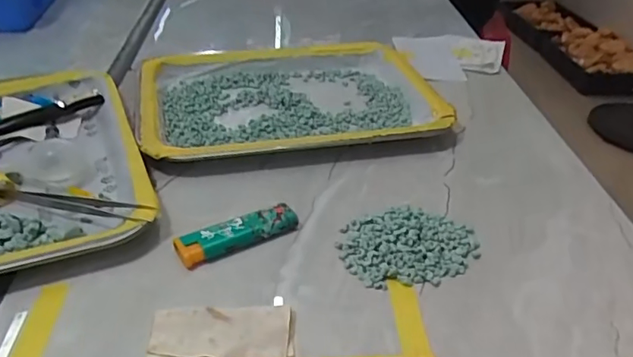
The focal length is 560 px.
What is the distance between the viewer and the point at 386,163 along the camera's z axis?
1.486 feet

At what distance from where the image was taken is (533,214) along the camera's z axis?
0.402 m

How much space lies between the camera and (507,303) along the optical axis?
1.068 feet

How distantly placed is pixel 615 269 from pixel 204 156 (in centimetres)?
29.4

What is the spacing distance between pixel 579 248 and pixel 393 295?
0.138m

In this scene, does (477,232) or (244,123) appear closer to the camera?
(477,232)

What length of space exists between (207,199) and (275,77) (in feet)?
0.694

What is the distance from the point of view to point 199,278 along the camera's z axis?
0.334m

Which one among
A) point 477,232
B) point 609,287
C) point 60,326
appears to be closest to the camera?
point 60,326

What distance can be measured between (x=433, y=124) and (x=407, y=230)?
0.143 meters

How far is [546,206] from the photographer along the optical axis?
0.415 m

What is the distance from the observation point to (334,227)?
0.378 m

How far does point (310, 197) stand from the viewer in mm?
415

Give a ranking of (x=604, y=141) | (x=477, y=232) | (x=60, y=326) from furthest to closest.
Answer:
1. (x=604, y=141)
2. (x=477, y=232)
3. (x=60, y=326)

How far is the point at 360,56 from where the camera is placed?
1.992 ft

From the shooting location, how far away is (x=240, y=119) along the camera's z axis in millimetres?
504

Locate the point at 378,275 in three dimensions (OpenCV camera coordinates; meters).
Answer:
(0.037, 0.058, 0.336)

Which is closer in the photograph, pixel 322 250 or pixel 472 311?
pixel 472 311

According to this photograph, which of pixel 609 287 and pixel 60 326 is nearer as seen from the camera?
pixel 60 326

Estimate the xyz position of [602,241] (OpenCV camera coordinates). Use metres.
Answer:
(0.192, 0.042, 0.375)

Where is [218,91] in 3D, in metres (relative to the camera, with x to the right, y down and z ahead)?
(-0.097, -0.086, 0.549)

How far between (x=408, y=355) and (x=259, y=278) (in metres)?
0.101

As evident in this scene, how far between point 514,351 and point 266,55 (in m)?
0.423
